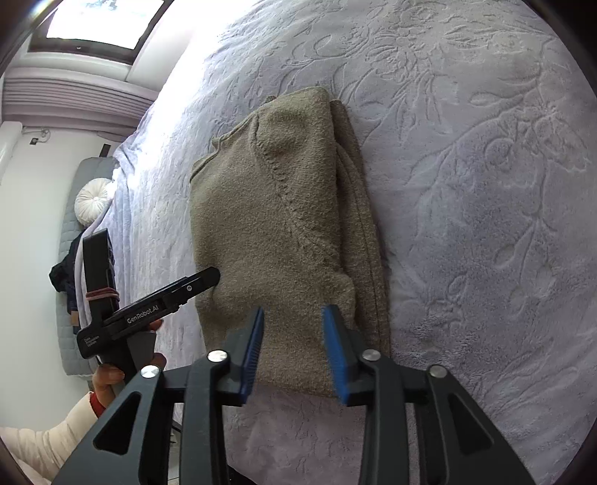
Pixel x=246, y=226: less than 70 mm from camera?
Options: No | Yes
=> No
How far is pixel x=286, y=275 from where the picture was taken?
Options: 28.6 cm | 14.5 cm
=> 14.5 cm
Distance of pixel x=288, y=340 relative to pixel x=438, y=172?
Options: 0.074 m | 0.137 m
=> 0.137 m
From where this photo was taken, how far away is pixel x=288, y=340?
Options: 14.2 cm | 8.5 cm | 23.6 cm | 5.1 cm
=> 14.2 cm
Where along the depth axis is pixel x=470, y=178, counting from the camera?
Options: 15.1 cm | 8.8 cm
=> 8.8 cm
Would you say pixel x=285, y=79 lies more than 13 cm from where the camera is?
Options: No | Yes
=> Yes
